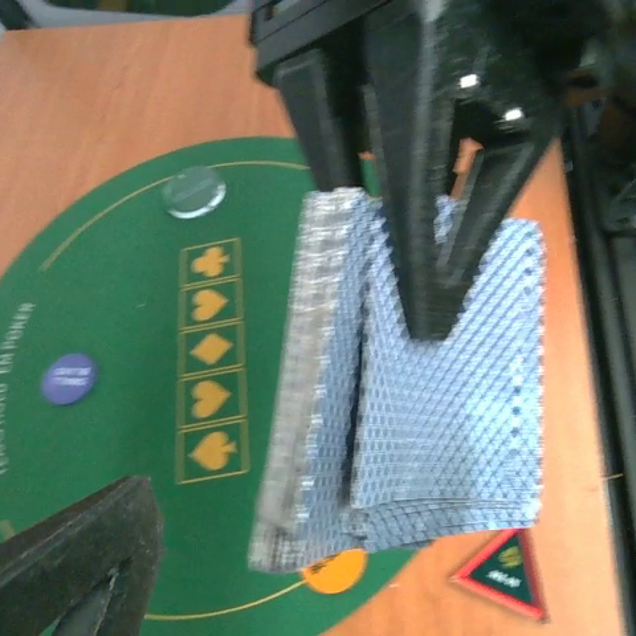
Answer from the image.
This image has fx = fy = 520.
- left or right from the jaws to the red-edged triangle: Right
- gripper approach distance the red-edged triangle: 0.182 m
- the red-edged triangle offset above or below gripper aim (wrist camera): 0.240 m down
